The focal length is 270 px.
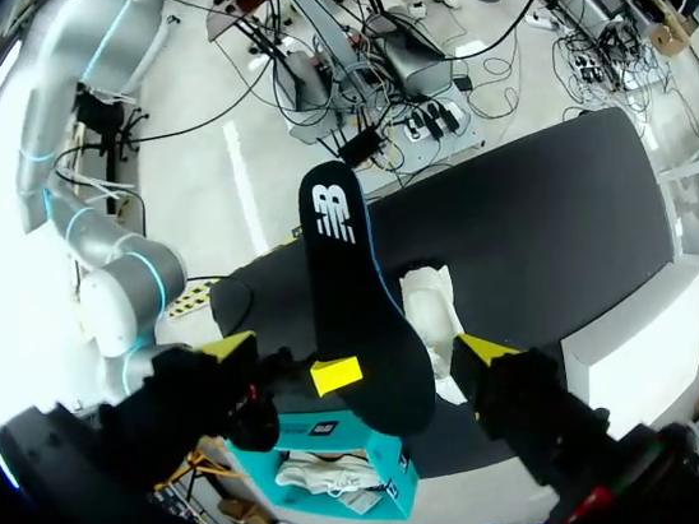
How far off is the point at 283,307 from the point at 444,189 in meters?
0.432

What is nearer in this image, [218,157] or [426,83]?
[426,83]

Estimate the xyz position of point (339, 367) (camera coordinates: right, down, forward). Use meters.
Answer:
(-0.008, 0.087, 0.208)

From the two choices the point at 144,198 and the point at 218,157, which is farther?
the point at 144,198

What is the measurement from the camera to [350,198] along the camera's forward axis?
0.723 feet

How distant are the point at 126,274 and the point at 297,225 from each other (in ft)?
4.142

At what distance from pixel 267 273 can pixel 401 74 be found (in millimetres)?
919

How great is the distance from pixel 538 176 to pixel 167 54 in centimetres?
390.6

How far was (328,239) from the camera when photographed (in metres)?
0.223

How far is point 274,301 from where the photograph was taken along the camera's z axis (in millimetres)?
614

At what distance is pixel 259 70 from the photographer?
4.918 ft

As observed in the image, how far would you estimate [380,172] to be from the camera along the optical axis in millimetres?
1188

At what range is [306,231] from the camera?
23.1 cm

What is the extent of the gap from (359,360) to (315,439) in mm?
398

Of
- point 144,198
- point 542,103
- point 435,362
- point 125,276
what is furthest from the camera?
point 144,198

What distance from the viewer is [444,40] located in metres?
1.045

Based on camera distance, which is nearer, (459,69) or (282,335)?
(282,335)

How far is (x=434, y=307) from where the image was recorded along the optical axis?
40.5cm

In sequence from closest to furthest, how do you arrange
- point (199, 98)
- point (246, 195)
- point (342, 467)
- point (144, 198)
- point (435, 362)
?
1. point (435, 362)
2. point (342, 467)
3. point (246, 195)
4. point (199, 98)
5. point (144, 198)

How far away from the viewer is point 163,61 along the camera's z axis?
6.563 ft

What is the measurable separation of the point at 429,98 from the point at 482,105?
1.018 ft

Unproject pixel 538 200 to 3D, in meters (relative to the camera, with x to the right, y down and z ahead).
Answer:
(0.357, -0.109, 0.404)

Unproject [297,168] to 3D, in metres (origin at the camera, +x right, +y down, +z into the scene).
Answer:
(-0.294, -0.525, 1.440)
